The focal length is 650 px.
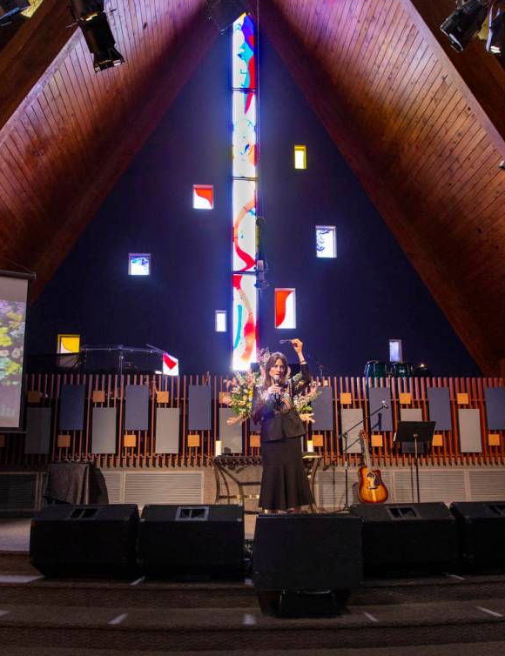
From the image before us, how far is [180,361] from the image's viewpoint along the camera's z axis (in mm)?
10567

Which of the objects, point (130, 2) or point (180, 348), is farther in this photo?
point (180, 348)

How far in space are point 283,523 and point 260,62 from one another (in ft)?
33.1

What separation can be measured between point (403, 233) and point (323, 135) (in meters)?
2.27

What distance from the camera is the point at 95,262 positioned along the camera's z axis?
10678 millimetres

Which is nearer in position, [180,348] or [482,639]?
[482,639]

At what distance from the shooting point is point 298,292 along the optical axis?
11.0 m

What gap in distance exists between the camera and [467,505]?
417cm

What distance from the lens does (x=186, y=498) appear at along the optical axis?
828 centimetres

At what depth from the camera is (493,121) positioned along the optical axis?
645 centimetres

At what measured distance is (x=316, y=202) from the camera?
11395mm

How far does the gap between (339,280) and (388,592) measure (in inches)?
304

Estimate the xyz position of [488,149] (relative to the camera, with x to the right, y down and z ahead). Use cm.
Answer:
(300, -227, 826)

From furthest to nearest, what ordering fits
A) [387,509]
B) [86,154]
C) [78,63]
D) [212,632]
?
[86,154] → [78,63] → [387,509] → [212,632]

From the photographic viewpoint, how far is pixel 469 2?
5398 millimetres

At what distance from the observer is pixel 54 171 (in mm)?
9223

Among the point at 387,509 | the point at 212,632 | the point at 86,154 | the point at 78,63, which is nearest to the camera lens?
the point at 212,632

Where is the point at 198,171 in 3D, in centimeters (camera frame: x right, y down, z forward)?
(-92, -270, 1124)

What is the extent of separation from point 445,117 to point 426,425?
4.20 meters

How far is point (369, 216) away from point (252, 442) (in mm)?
4937

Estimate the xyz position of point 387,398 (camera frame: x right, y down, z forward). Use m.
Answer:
(1.82, 0.96, 8.85)

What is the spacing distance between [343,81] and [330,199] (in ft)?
6.43
